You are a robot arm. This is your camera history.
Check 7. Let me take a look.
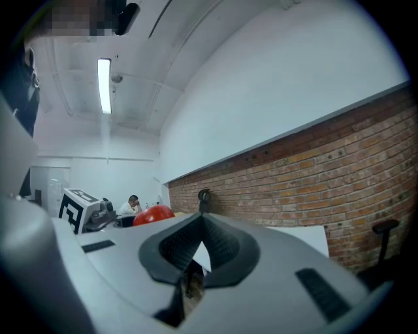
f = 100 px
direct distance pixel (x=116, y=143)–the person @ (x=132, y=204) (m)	1.61
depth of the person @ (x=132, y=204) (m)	1.59
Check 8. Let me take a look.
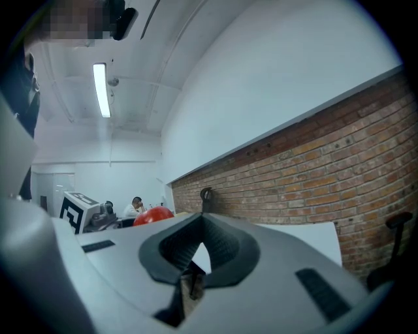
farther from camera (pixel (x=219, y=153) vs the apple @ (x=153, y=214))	pixel (x=219, y=153)
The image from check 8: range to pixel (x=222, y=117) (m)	0.86
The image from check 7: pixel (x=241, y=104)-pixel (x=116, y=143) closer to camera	pixel (x=241, y=104)
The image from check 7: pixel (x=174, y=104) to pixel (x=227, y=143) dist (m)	1.85
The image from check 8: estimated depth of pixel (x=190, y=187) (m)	1.64
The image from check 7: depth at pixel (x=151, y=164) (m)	2.41
